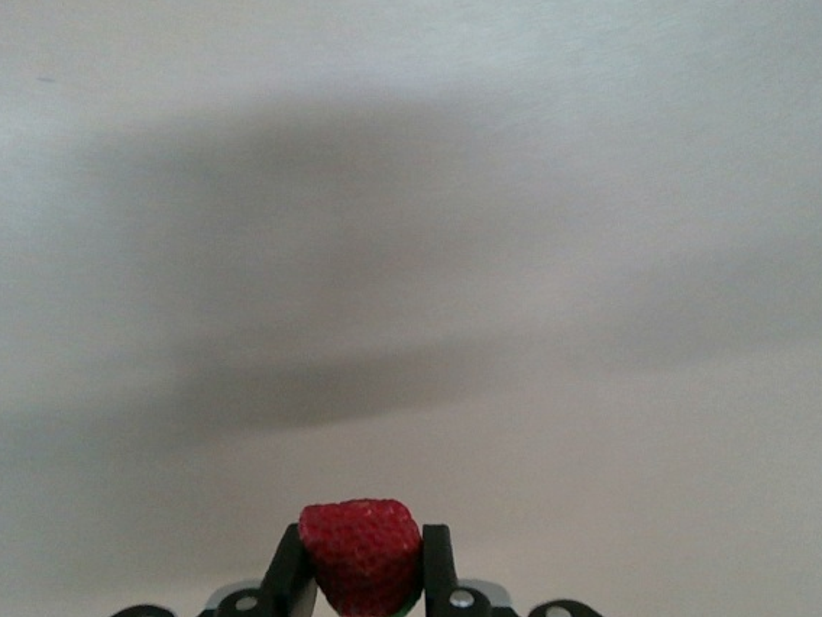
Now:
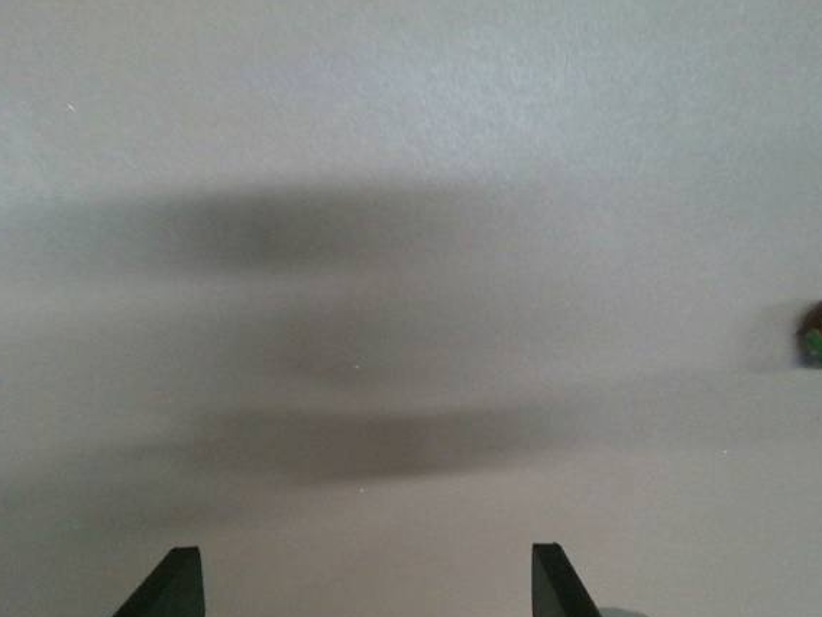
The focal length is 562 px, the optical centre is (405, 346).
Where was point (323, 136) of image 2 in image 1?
[560, 163]
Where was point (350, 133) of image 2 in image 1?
[585, 158]
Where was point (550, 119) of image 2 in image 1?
[769, 124]
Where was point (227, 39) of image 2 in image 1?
[477, 88]
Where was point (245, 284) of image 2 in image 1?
[486, 296]
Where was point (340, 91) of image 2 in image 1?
[577, 122]
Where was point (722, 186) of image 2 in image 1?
out of view
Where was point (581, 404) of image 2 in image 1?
[780, 370]
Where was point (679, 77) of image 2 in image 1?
out of view
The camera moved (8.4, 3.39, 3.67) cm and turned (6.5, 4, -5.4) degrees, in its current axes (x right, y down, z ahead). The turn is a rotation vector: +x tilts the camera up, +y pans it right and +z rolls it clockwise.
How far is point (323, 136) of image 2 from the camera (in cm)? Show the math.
In image 1: (560, 163)
Lens distortion: small
With the camera's turn undone = (560, 163) rotated by (-6.5, -4, 5.4) degrees = (528, 246)
Parallax in x = 528 - 323 = 205 px
Pixels from centre = 528 - 405 = 123 px
Depth = (focal length * move right - pixels from centre * move ahead) / parallax = (562 * 8.4 - 123 * 3.67) / 205 = (4720.8 - 451.41) / 205 = 4269.39 / 205 = 20.8 cm
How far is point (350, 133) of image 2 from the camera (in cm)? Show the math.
In image 1: (585, 158)
Lens distortion: small
With the camera's turn undone = (585, 158) rotated by (-6.5, -4, 5.4) degrees = (551, 244)
Parallax in x = 551 - 350 = 201 px
Pixels from centre = 551 - 405 = 146 px
Depth = (focal length * move right - pixels from centre * move ahead) / parallax = (562 * 8.4 - 146 * 3.67) / 201 = (4720.8 - 535.82) / 201 = 4184.98 / 201 = 20.8 cm
